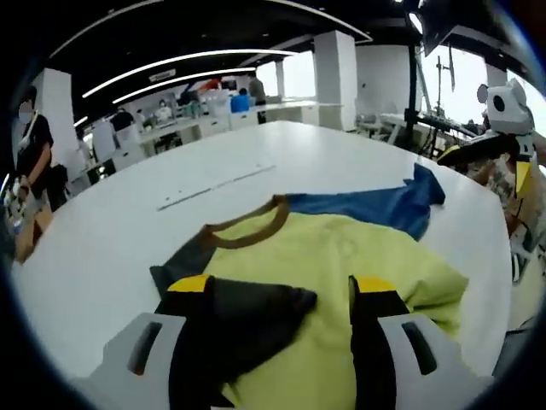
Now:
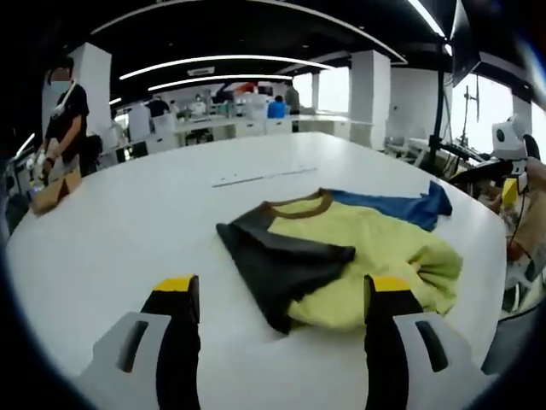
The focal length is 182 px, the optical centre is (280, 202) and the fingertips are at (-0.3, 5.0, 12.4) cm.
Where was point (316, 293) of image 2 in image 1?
[257, 372]
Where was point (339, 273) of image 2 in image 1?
[293, 337]
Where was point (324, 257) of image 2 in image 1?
[269, 314]
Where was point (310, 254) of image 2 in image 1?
[248, 313]
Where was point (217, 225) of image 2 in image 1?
[151, 270]
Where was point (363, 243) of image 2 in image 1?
[329, 276]
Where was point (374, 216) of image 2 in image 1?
[345, 226]
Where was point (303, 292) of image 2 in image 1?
[236, 373]
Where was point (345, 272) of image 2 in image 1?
[302, 331]
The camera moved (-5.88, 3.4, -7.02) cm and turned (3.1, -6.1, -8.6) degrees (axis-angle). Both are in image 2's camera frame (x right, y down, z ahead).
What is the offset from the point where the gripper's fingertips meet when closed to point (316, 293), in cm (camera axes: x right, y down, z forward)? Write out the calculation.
Match in image 1: (257, 372)
Lens distortion: too large to triangulate
Depth ~ 15.2 cm
Right of the camera ~ 3.4 cm
Down from the camera ~ 8.5 cm
Offset = (right, down, depth) - fingertips = (3.4, 8.5, 15.2) - (-0.3, 5.0, 12.4) = (3.7, 3.5, 2.8) cm
Would the fingertips close on that exact spot? no
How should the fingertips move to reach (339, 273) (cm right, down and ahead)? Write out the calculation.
Match in image 1: (293, 337)
Lens distortion: too large to triangulate
Depth ~ 17.8 cm
Right of the camera ~ 6.4 cm
Down from the camera ~ 7.7 cm
Offset = (right, down, depth) - fingertips = (6.4, 7.7, 17.8) - (-0.3, 5.0, 12.4) = (6.7, 2.7, 5.4) cm
Would the fingertips close on that exact spot? no
